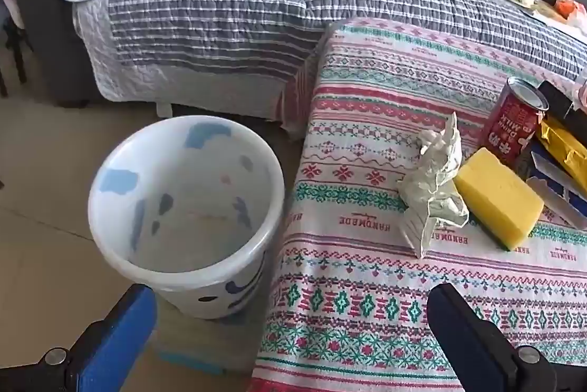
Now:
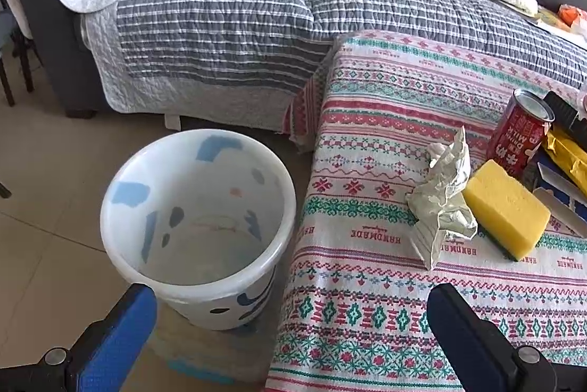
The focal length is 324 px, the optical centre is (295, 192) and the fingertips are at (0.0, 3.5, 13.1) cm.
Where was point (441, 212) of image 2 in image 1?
[431, 199]
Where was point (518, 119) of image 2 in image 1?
[512, 107]
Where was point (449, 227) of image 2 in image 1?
[440, 214]
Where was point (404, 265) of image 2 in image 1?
[393, 253]
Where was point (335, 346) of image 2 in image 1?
[322, 335]
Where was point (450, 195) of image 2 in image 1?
[440, 182]
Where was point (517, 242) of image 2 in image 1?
[509, 231]
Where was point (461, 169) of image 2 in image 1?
[452, 155]
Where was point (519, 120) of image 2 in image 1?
[512, 108]
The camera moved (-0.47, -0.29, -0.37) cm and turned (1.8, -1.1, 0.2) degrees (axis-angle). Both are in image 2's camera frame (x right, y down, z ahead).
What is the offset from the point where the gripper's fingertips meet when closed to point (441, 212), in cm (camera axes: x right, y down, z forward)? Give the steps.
Match in image 1: (431, 199)
Lens distortion: small
Corrected for the turn = (431, 199) rotated by (-1.8, 1.1, -0.2) degrees = (439, 209)
Shift in y = 209 - 212 = -3 px, too small to triangulate
Depth by eye ≈ 21.8 cm
Right of the camera ≈ 10.7 cm
Down from the camera ≈ 1.4 cm
Offset = (right, down, depth) - fingertips = (10.7, 1.4, 21.8) - (0.0, 3.5, 13.1) = (10.7, -2.1, 8.7) cm
Would the fingertips close on that exact spot? no
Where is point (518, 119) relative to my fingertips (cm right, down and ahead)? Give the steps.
Match in image 1: (512, 107)
Lens distortion: too large to triangulate
Depth by eye ≈ 24.7 cm
Right of the camera ≈ 21.2 cm
Down from the camera ≈ -7.0 cm
Offset = (right, down, depth) - fingertips = (21.2, -7.0, 24.7) - (0.0, 3.5, 13.1) = (21.2, -10.5, 11.6) cm
Would the fingertips close on that exact spot? no
